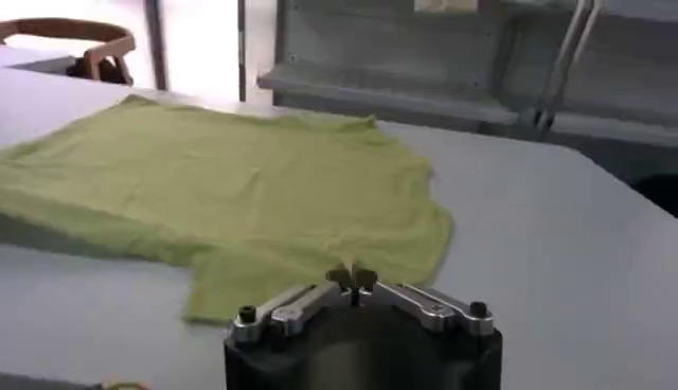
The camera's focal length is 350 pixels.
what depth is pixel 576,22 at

approximately 0.952m

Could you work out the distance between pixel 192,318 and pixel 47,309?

approximately 0.095m

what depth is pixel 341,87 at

approximately 1.210m

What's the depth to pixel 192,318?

approximately 0.238m

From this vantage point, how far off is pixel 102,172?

approximately 0.396m

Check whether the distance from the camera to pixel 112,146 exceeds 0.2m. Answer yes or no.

yes

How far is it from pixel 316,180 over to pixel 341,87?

approximately 0.855m

